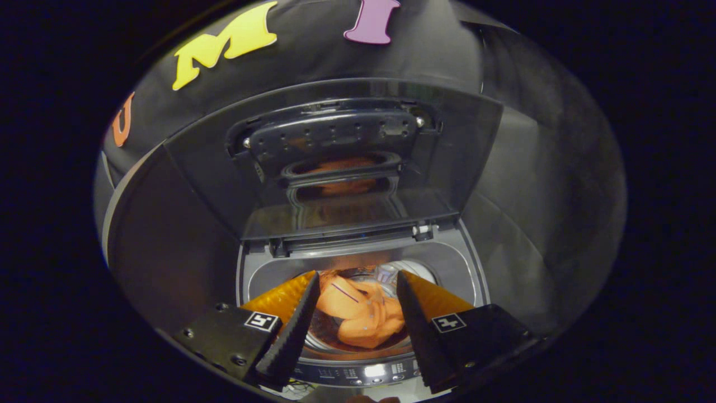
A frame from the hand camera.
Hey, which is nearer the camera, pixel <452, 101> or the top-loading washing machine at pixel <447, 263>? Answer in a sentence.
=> Pixel <452, 101> is the nearer one.
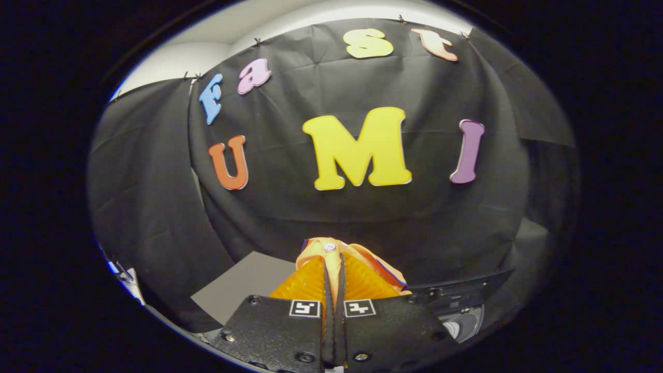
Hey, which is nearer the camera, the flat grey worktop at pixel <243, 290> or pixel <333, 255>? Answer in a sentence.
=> Pixel <333, 255> is the nearer one.
